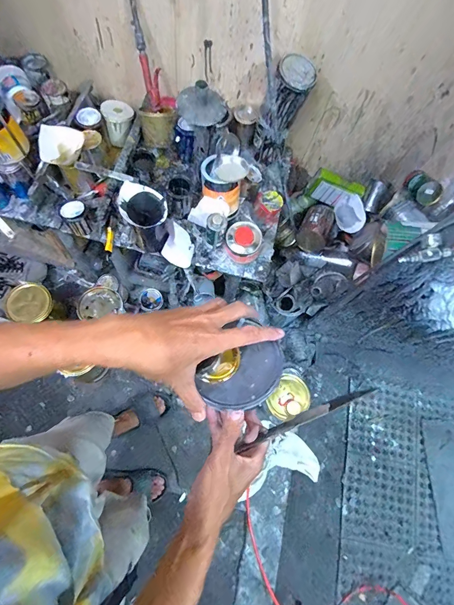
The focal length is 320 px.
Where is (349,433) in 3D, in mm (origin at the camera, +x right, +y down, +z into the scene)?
(499, 539, 1294)

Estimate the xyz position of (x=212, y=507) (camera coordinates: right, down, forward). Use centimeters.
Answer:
(-1.7, 22.7, 34.6)

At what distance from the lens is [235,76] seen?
90.2 cm

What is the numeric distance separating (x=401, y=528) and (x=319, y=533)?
1.039 feet

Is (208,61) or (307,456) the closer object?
(208,61)

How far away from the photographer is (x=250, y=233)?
2.834 feet

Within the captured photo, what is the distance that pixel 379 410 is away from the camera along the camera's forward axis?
1333mm

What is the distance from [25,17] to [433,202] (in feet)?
4.494

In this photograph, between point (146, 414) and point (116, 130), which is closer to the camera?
point (116, 130)

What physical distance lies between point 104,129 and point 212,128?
11.87 inches

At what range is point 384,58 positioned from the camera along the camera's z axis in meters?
0.802

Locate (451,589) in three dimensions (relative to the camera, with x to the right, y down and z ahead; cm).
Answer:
(81.3, 104.5, 114.7)

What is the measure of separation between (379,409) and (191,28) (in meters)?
1.460

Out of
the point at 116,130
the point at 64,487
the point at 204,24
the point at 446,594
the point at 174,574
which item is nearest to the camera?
the point at 174,574

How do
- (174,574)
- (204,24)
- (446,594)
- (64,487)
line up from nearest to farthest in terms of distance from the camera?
1. (174,574)
2. (64,487)
3. (204,24)
4. (446,594)

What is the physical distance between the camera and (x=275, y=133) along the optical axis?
2.982 feet

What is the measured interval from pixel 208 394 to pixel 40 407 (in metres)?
1.133

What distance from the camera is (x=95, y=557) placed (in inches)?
20.95

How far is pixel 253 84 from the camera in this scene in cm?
91.3

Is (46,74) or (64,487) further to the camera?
(46,74)

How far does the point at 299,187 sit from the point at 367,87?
37.1 cm

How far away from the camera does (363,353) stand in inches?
53.68

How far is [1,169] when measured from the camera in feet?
2.709
